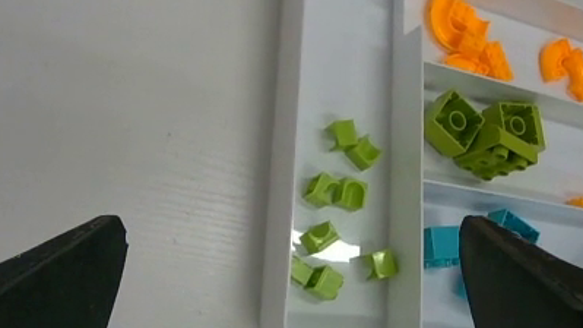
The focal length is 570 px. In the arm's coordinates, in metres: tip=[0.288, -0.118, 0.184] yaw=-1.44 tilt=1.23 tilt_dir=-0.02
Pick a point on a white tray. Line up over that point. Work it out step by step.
White tray: at (327, 26)
Going straight down, the gripper lands at: (183, 290)
Error right in the picture ≈ 0.082 m
Error up in the picture ≈ 0.175 m
Picture right, in the arm's axes = (cos(yaw), sin(yaw)) = (cos(-1.44), sin(-1.44)) = (0.130, -0.991)
Picture up, in the arm's axes = (-sin(yaw), cos(yaw)) = (0.991, 0.130)
Move = error right * picture right + error up * picture up = 0.082 * (0.130, -0.991) + 0.175 * (0.991, 0.130) = (0.184, -0.059) m
New position = tip + move = (0.288, -0.118) + (0.184, -0.059) = (0.472, -0.177) m
Distance to move = sqrt(0.184^2 + (-0.059)^2) = 0.193 m
Lined up to begin with (within 0.02 m)? 0.193 >= 0.02, so no
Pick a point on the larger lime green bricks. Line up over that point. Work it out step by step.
Larger lime green bricks: at (483, 134)
Going straight down, the gripper lands at: (183, 290)
Error right in the picture ≈ 0.182 m
Error up in the picture ≈ 0.103 m
Picture right, in the arm's axes = (cos(yaw), sin(yaw)) = (cos(-1.44), sin(-1.44)) = (0.130, -0.991)
Picture up, in the arm's axes = (-sin(yaw), cos(yaw)) = (0.991, 0.130)
Move = error right * picture right + error up * picture up = 0.182 * (0.130, -0.991) + 0.103 * (0.991, 0.130) = (0.126, -0.167) m
New position = tip + move = (0.288, -0.118) + (0.126, -0.167) = (0.414, -0.285) m
Distance to move = sqrt(0.126^2 + (-0.167)^2) = 0.209 m
Lined up to begin with (within 0.02 m)? 0.209 >= 0.02, so no
